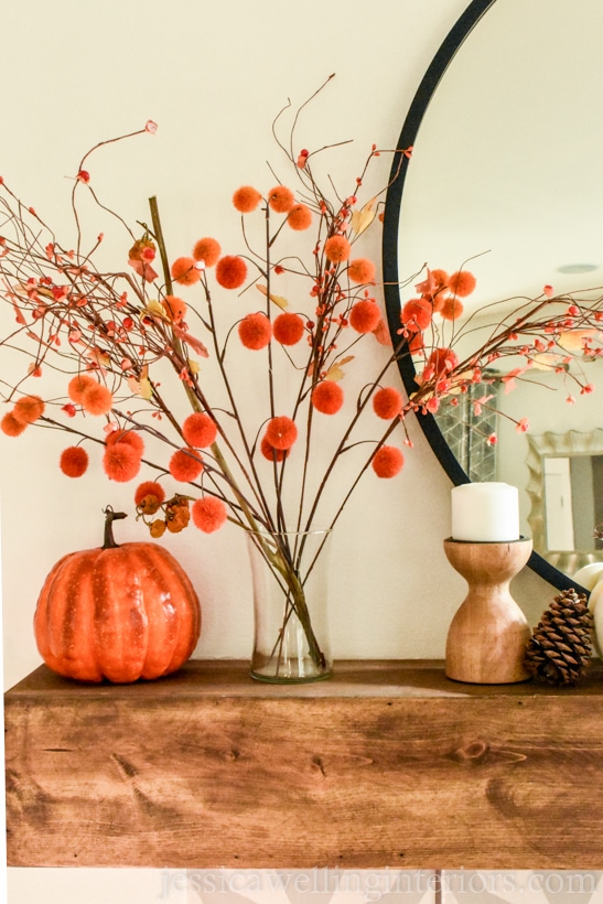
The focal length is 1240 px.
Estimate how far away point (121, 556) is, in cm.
142.8
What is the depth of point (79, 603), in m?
1.396
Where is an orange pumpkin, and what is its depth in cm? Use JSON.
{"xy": [116, 612], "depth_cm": 139.0}
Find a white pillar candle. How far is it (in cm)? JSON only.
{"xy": [485, 513], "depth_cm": 139.9}
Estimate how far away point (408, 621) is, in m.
1.544
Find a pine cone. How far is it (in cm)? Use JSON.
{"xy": [561, 641], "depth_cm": 137.6}
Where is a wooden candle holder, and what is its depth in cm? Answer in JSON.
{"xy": [487, 614], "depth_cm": 139.7}
